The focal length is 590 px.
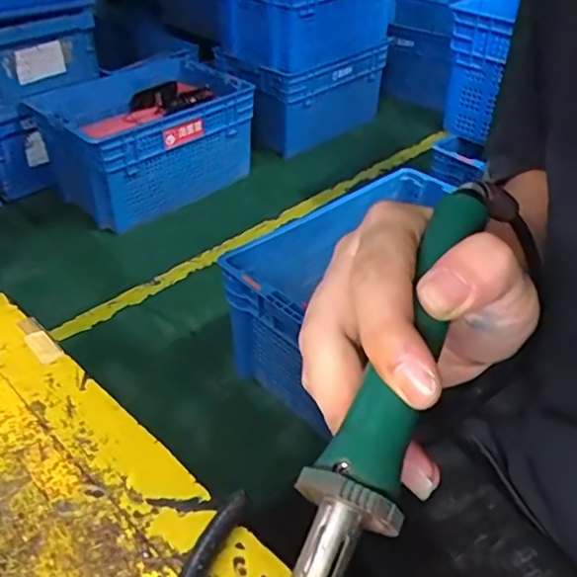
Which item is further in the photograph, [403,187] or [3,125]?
[3,125]

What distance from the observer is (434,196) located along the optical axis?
1.36 meters

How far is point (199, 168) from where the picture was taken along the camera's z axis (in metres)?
1.78

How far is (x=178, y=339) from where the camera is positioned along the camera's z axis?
4.356 ft

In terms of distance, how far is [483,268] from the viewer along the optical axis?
19.9cm

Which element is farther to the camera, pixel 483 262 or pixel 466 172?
pixel 466 172

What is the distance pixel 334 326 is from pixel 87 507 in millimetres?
138

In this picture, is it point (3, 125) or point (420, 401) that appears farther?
point (3, 125)

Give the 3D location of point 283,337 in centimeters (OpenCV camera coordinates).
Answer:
(-1.0, 9.0, 109.1)

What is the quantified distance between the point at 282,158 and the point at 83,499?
6.199 ft

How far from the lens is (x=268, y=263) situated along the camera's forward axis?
47.46 inches

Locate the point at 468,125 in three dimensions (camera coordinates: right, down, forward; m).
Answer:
(0.459, -0.414, 1.505)

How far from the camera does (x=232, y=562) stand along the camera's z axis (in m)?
0.24

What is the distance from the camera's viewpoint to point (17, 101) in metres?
1.65

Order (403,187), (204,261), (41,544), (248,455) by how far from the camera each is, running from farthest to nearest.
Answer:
(204,261) > (403,187) > (248,455) > (41,544)

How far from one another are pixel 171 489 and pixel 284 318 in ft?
2.57

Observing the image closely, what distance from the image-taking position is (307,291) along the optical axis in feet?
4.22

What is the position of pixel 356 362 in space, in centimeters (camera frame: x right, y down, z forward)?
(2.4, 2.6, 21.0)

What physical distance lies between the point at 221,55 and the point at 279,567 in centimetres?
205.3

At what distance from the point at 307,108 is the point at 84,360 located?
115.5cm

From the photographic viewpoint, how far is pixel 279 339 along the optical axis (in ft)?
3.67

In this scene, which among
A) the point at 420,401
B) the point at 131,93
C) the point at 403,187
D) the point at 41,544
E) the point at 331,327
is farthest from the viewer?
the point at 131,93

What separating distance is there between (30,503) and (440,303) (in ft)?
0.64
